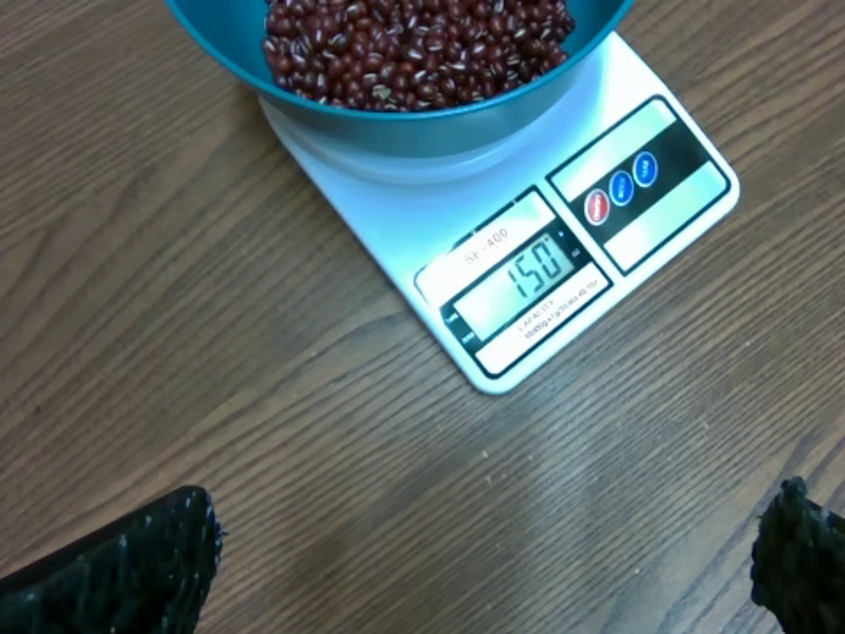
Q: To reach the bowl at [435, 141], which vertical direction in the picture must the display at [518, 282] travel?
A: up
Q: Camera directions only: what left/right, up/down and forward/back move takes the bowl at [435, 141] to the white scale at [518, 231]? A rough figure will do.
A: right: 3cm, down: 2cm and forward: 5cm
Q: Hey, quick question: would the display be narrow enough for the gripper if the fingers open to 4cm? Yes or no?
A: yes
